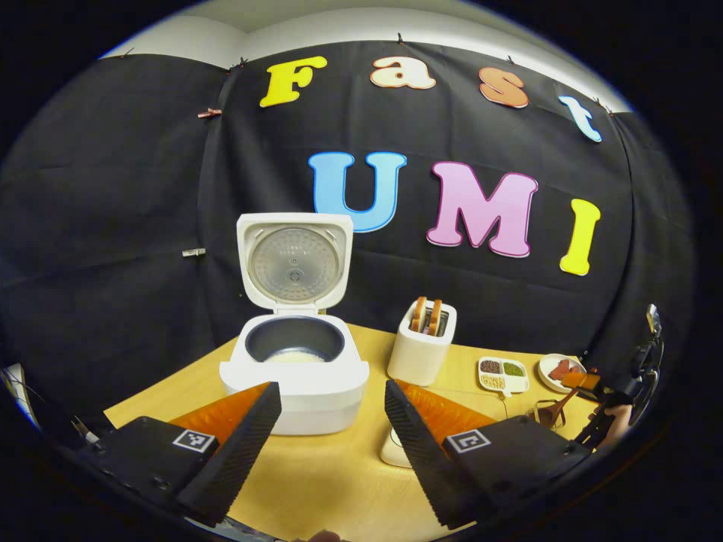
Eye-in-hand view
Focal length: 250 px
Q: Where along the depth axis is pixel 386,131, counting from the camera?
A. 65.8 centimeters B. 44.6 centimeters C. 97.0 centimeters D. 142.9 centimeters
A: A.
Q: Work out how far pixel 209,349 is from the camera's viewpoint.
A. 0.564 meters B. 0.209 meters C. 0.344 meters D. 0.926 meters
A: D.
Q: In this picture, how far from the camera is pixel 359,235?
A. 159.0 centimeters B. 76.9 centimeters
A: B.
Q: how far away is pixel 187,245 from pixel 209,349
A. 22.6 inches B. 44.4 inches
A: A.
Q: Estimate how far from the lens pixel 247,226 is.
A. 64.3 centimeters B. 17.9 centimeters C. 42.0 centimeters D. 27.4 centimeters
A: C.
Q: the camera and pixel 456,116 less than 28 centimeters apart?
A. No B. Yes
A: A.
